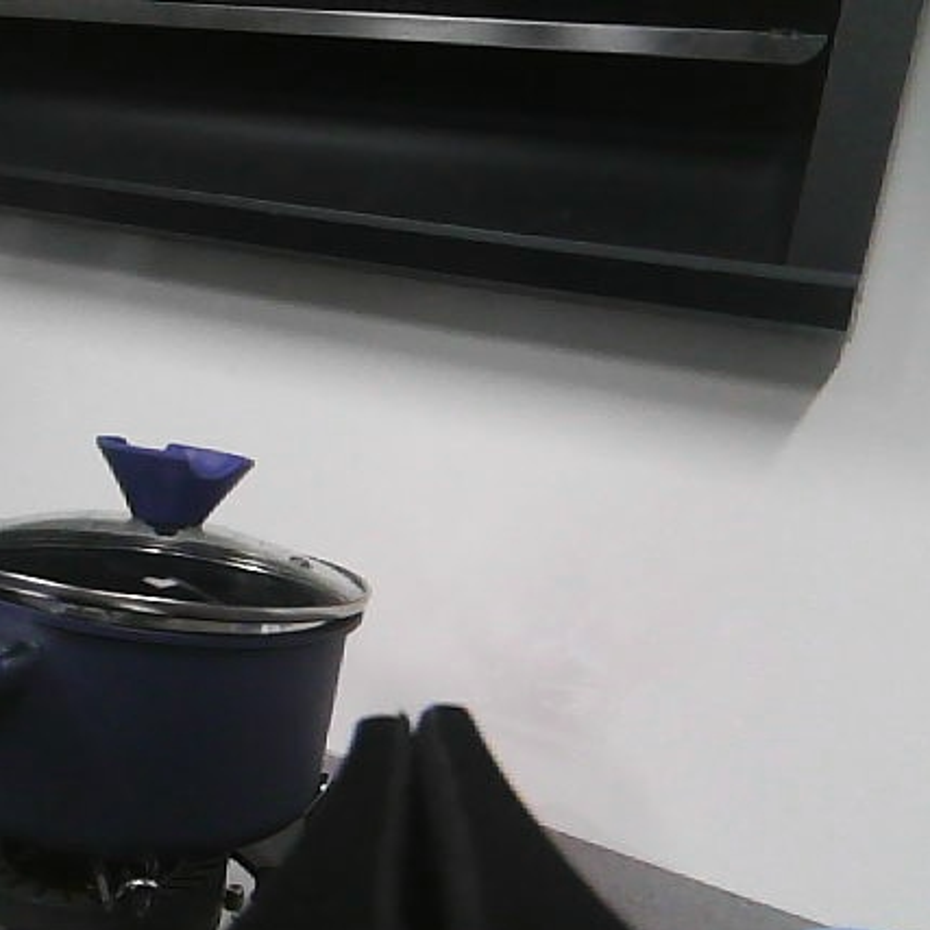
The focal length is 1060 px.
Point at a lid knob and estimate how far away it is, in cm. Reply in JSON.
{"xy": [177, 484], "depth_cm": 40.9}
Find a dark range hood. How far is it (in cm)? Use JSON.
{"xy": [650, 151], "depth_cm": 57.4}
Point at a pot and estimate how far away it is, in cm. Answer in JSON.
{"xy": [118, 680], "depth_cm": 35.7}
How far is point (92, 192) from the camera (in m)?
0.683
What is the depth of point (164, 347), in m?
0.741
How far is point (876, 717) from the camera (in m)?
0.562
